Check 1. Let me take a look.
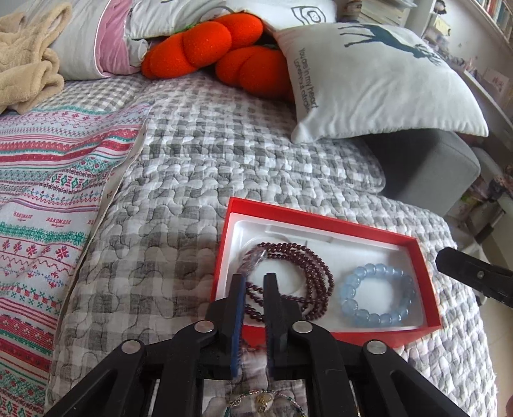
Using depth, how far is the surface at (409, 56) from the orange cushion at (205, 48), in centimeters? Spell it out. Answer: forty-four centimetres
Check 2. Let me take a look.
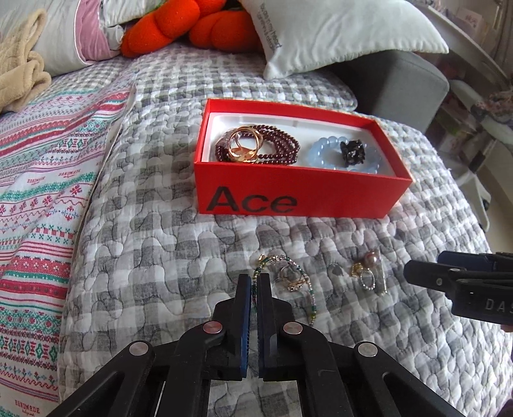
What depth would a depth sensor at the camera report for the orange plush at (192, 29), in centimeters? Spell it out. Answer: forty-nine centimetres
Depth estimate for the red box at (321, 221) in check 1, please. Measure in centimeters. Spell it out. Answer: eighteen centimetres
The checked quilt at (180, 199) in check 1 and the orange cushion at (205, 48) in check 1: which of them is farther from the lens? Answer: the orange cushion
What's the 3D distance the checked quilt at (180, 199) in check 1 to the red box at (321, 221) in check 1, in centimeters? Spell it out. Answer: fourteen centimetres
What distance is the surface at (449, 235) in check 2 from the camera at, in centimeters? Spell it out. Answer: twenty-two centimetres
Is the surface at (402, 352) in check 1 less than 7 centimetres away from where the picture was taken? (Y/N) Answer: N
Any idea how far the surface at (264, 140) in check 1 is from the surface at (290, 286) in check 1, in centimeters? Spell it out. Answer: twenty-seven centimetres
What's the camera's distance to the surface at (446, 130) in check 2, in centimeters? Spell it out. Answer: one hundred three centimetres
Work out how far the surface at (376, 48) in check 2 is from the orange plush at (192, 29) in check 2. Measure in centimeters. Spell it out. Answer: forty-nine centimetres
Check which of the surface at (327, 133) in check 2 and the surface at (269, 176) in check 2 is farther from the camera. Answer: the surface at (327, 133) in check 2
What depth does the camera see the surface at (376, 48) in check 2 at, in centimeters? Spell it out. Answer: thirty-two centimetres
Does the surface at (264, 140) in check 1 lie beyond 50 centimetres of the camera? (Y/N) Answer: N
